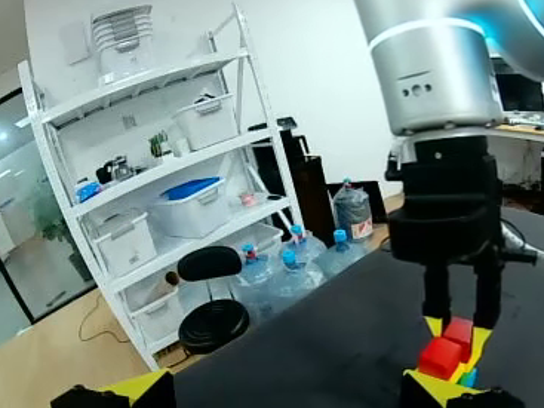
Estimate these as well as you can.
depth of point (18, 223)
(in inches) 88.2 inches from the camera.
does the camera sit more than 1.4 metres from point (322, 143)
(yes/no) yes
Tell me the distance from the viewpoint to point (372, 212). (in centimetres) About 231.7 centimetres.
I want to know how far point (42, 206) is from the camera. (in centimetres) Depth: 234.6 centimetres.
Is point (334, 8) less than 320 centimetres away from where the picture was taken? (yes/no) yes
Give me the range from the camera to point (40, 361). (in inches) 68.8 inches or so.
